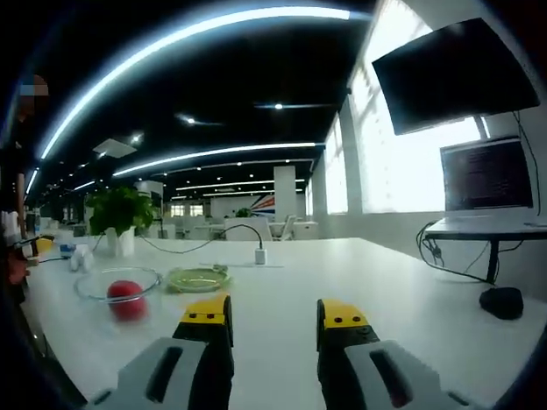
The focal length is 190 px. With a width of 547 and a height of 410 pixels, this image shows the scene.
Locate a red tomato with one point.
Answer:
[124, 293]

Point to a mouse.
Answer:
(500,302)

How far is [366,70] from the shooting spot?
57.10 inches

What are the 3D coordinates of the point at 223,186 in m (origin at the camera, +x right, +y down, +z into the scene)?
(-1.485, -0.560, 5.317)

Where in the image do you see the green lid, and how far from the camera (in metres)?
[197,279], 0.420 metres

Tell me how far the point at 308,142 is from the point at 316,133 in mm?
367

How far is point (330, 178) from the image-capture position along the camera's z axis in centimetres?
392.5

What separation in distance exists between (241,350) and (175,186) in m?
5.901

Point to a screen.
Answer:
(486, 175)

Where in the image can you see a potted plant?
(118,219)

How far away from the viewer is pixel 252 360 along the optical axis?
148mm

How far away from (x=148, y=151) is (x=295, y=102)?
3719 mm

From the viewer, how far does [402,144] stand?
1.126 m

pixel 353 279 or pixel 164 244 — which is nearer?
pixel 353 279

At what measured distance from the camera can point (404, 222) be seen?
45.90 inches

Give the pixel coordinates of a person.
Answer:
[6,251]

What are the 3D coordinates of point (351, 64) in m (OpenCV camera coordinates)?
(1.001, -1.913, 1.795)

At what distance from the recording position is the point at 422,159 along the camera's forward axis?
2.968 ft

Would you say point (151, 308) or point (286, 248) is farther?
point (286, 248)

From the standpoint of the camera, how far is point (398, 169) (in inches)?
48.92

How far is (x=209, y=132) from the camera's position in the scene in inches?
141.01

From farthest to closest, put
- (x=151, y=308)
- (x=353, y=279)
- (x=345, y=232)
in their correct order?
(x=345, y=232), (x=353, y=279), (x=151, y=308)

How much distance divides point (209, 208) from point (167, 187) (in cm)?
157.4
